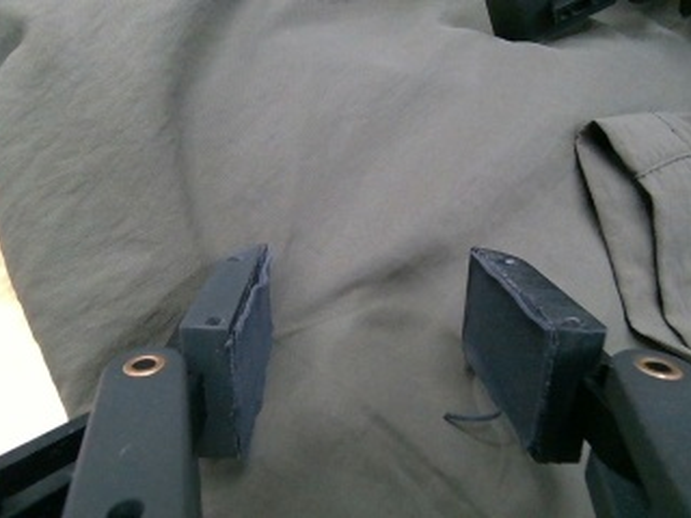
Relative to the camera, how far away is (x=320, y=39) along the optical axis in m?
0.172

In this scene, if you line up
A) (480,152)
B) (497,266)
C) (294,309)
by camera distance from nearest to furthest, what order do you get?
1. (497,266)
2. (294,309)
3. (480,152)

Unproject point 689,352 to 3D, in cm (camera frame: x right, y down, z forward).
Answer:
(10.0, 2.7, 13.9)

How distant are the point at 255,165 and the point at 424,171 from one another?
5.6 centimetres

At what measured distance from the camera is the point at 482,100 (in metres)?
0.178

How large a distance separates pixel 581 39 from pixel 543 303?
18.4 centimetres

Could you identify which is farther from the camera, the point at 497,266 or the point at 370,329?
the point at 370,329

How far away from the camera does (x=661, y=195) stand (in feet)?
0.557

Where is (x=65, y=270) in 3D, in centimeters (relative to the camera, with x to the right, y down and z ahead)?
(-6.2, 0.3, 10.1)

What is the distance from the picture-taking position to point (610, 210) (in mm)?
171

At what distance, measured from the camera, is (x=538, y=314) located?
0.076 meters

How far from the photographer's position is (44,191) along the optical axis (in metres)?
0.109

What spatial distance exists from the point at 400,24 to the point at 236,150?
0.315 ft

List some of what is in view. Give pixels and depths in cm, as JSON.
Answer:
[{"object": "fabric", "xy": [368, 216], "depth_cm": 14.0}]

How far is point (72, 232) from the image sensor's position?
0.348 ft

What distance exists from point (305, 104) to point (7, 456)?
12.6 cm

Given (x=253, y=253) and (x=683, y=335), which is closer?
(x=253, y=253)

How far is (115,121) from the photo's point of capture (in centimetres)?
12.0
